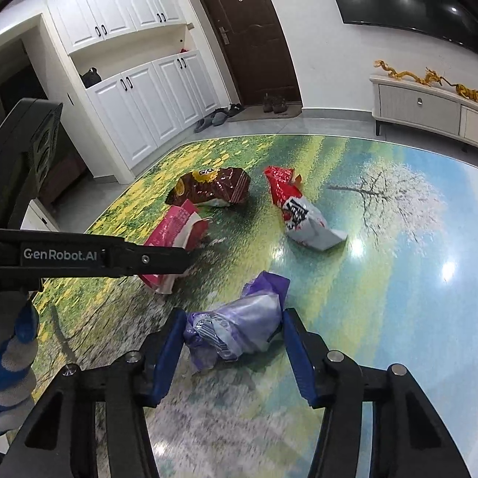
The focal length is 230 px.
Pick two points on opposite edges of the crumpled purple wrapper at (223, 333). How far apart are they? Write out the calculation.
Actual size ≈ 5.8 cm
Edges: (190, 352), (285, 299)
Size in pixels = √((285 − 190)² + (352 − 299)²) = 109 px
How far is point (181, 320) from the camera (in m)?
0.108
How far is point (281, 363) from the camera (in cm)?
11.4
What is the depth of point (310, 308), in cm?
13.0
